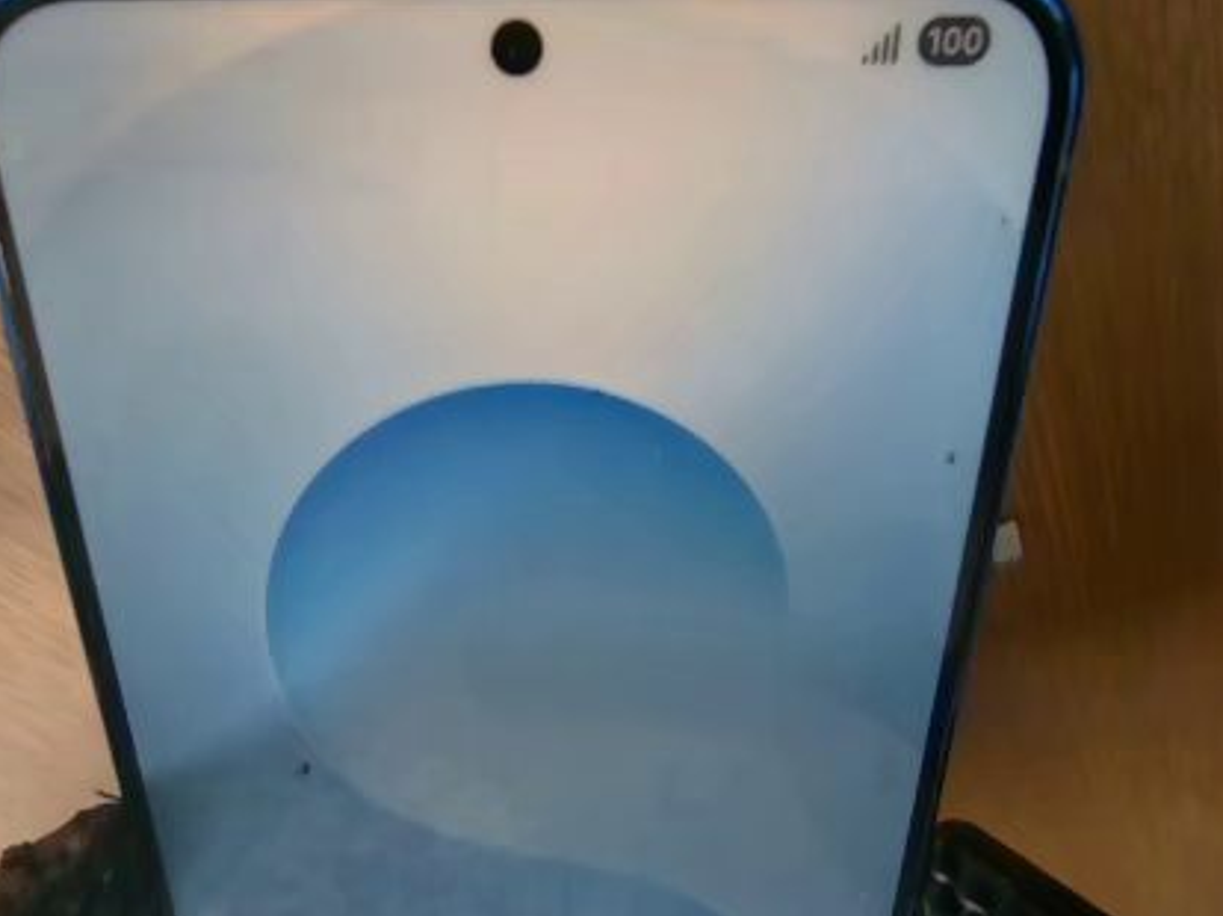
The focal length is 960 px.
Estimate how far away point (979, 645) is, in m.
0.218
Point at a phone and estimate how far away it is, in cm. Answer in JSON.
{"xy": [524, 291], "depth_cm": 7.0}
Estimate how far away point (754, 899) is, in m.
0.094
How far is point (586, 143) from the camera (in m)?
0.066
